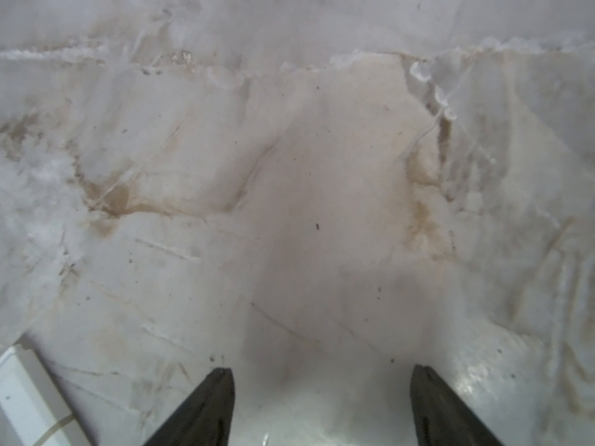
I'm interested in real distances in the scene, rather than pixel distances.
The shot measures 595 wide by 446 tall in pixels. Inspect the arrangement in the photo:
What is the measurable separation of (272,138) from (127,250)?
0.076m

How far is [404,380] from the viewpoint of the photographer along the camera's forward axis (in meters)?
0.095

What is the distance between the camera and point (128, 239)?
0.125 meters

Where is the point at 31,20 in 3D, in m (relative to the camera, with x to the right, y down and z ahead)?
(-0.124, -0.089, 0.143)

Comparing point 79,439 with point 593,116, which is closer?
point 593,116

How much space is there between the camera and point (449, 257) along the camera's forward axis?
93 millimetres

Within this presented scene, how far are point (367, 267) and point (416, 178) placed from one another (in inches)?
1.39

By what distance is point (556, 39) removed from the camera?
8.8 centimetres

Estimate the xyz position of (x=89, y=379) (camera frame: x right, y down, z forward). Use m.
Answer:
(-0.088, 0.062, 0.126)

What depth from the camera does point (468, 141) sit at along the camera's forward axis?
0.306ft

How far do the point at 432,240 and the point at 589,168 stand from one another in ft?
0.183

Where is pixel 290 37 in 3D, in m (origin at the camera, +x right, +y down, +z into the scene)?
(-0.002, -0.069, 0.111)

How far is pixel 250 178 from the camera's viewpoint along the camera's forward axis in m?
0.113

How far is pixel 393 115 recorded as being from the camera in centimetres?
10.0

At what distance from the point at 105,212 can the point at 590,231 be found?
0.185 metres

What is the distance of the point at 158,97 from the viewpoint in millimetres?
124

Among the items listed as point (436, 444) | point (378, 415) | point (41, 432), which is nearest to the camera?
point (436, 444)

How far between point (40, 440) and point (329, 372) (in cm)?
11.9

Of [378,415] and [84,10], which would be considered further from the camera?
[84,10]

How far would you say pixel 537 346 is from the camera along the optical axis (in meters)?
0.085

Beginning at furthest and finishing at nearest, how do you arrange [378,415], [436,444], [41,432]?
1. [41,432]
2. [378,415]
3. [436,444]

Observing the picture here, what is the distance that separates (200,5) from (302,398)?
0.155 meters
